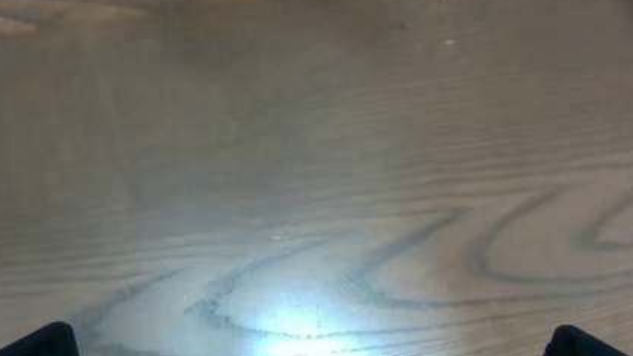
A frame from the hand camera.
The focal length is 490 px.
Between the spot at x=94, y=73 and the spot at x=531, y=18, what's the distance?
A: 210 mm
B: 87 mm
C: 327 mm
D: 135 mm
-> C
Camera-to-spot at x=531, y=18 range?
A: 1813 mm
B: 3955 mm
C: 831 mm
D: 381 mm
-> D
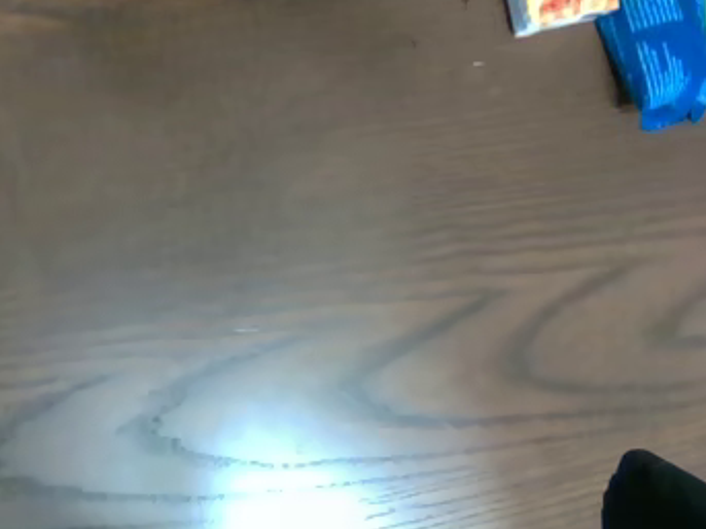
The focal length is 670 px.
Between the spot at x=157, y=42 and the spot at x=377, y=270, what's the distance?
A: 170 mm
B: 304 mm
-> A
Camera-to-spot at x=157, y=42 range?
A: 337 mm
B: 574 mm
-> A
